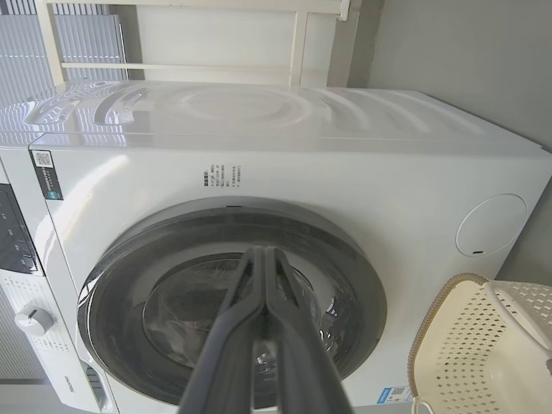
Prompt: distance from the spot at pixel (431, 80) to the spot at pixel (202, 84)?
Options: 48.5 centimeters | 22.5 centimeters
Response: 48.5 centimeters

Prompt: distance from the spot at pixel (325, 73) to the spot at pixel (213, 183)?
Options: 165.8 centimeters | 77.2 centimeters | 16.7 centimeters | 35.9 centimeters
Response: 77.2 centimeters

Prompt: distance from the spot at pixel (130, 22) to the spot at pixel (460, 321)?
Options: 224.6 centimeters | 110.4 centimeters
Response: 110.4 centimeters

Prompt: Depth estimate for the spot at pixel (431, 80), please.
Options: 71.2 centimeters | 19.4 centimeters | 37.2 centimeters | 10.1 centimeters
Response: 71.2 centimeters

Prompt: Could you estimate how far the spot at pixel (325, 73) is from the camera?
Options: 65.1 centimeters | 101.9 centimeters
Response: 101.9 centimeters

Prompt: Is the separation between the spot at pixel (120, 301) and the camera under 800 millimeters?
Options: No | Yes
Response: Yes

